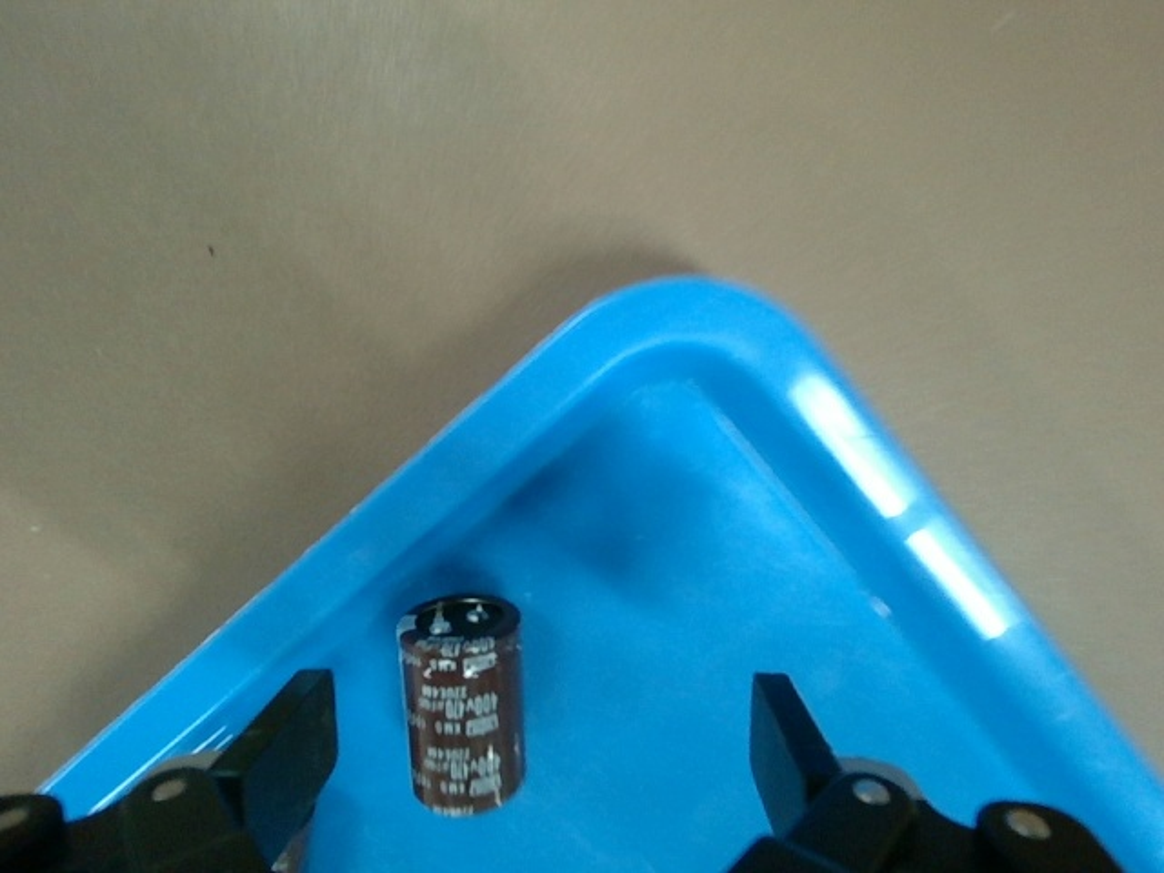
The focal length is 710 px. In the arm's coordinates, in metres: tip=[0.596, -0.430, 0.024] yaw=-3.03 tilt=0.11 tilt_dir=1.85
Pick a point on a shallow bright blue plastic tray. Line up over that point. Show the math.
Shallow bright blue plastic tray: pixel (697, 517)
Where the gripper would land: (547, 656)
Gap right in the image ≈ 0.040 m
Gap up in the image ≈ 0.039 m
Image right, in the arm's axes = (cos(yaw), sin(yaw)) = (cos(-3.03), sin(-3.03)) = (-0.994, -0.111)
Image up, in the arm's axes = (-sin(yaw), cos(yaw)) = (0.111, -0.994)
Move = gap right × image right + gap up × image up = 0.040 × (-0.994, -0.111) + 0.039 × (0.111, -0.994) = (-0.035, -0.043) m
Goal = tip + move = (0.596, -0.430) + (-0.035, -0.043) = (0.561, -0.473) m
Distance to move = √((-0.035)² + (-0.043)²) = 0.055 m
Lined up before the move (within 0.02 m)? 0.055 ≥ 0.02, so no
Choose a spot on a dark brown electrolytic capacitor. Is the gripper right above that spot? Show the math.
Dark brown electrolytic capacitor: pixel (459, 641)
Where the gripper would land: (547, 656)
Gap right in the image ≈ -0.018 m
Gap up in the image ≈ 0.021 m
Image right, in the arm's axes = (cos(yaw), sin(yaw)) = (cos(-3.03), sin(-3.03)) = (-0.994, -0.111)
Image up, in the arm's axes = (-sin(yaw), cos(yaw)) = (0.111, -0.994)
Move = gap right × image right + gap up × image up = -0.018 × (-0.994, -0.111) + 0.021 × (0.111, -0.994) = (0.020, -0.019) m
Goal = tip + move = (0.596, -0.430) + (0.020, -0.019) = (0.616, -0.449) m
Distance to move = √(0.020² + (-0.019)²) = 0.028 m
Lined up (within 0.02 m)? 0.028 ≥ 0.02, so no
